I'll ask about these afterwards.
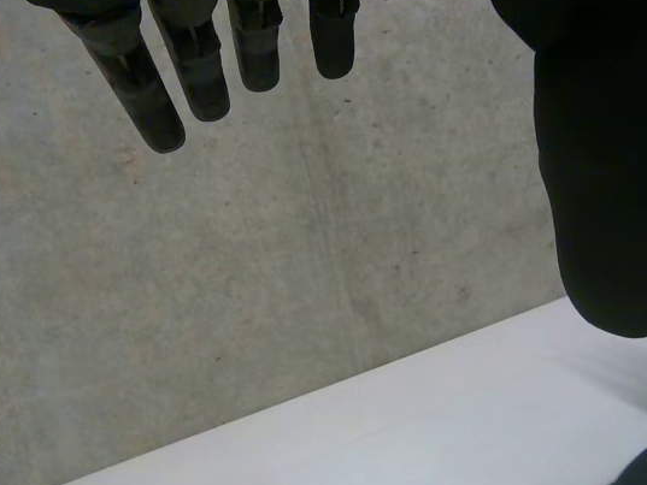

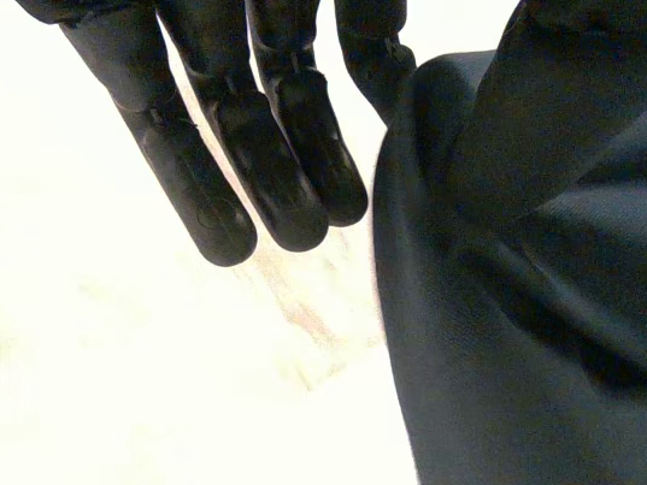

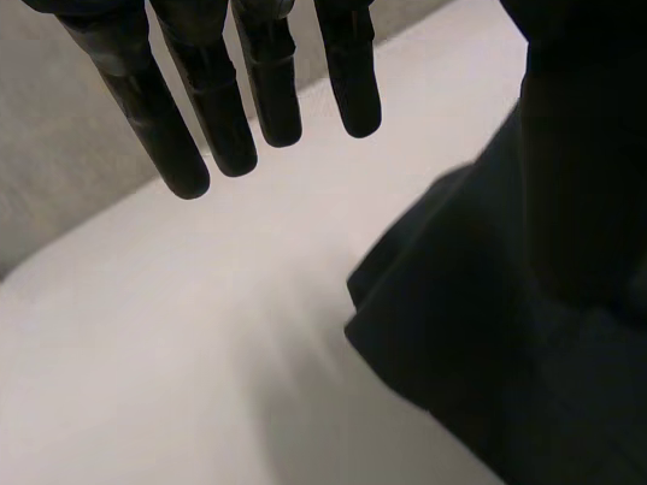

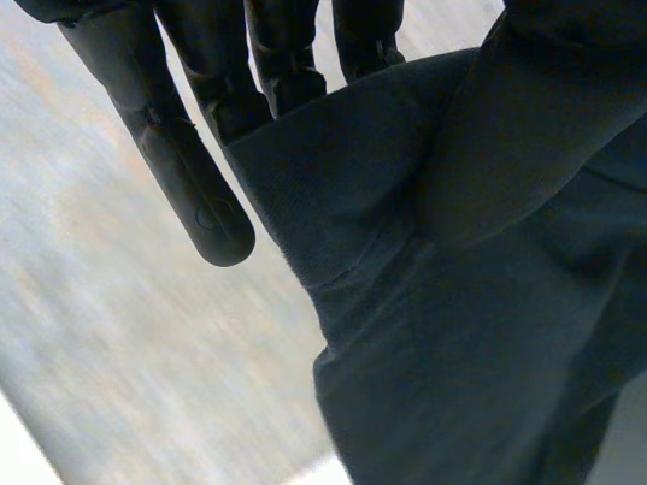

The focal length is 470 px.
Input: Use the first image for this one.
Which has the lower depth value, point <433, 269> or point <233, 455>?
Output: Point <233, 455>
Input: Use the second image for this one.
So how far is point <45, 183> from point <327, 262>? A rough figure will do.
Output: 0.35 meters
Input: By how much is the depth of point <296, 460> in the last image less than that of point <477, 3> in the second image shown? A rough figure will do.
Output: 0.18 meters
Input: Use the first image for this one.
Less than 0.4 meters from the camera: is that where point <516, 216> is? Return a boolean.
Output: False
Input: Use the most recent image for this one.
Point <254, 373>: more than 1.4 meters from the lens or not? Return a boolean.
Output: False
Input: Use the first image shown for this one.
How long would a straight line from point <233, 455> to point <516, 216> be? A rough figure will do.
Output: 0.60 meters
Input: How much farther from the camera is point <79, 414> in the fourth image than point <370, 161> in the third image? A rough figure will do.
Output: 0.17 meters
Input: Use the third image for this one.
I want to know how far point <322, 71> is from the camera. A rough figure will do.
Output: 0.67 meters
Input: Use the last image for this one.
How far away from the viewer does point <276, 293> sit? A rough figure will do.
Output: 0.60 meters
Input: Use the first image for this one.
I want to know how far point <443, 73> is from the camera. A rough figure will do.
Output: 0.76 meters
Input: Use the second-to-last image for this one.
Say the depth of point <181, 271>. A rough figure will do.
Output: 0.41 meters
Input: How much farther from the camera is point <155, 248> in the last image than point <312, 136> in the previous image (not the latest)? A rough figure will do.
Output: 0.08 meters
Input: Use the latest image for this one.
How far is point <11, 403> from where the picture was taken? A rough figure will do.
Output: 0.57 meters
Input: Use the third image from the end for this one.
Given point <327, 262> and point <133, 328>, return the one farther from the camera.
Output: Point <327, 262>
